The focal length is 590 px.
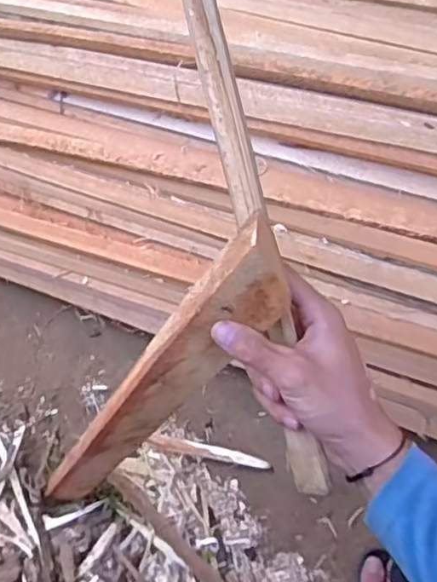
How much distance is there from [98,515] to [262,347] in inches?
25.77

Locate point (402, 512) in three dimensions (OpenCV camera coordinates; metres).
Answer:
(0.117, 0.134, 0.411)

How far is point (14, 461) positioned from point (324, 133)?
701 mm

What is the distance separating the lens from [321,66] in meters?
0.75

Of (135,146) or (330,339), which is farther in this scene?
(135,146)

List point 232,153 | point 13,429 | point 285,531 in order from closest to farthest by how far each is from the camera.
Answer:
point 232,153 → point 285,531 → point 13,429

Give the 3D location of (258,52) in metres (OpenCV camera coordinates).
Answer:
(0.057, -0.338, 0.775)

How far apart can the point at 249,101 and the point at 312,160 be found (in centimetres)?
13.0

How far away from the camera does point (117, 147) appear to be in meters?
0.89

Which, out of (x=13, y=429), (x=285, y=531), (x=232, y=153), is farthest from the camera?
(x=13, y=429)

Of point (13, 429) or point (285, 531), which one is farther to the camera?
point (13, 429)

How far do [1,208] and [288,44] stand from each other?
1.805 ft

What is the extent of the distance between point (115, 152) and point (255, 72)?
255 mm

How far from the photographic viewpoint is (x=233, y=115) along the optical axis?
40.7cm

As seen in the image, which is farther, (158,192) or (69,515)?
(69,515)

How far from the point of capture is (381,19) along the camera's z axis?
83.4cm

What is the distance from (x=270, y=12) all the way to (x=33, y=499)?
0.84 meters

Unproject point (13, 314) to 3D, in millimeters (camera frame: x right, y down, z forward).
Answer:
(-369, 31, 1095)

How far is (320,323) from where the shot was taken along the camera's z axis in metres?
0.43

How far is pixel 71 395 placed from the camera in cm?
103.8

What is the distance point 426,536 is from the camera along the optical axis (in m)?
0.40

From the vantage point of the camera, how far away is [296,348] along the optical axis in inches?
16.87

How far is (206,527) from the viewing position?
93.2 centimetres
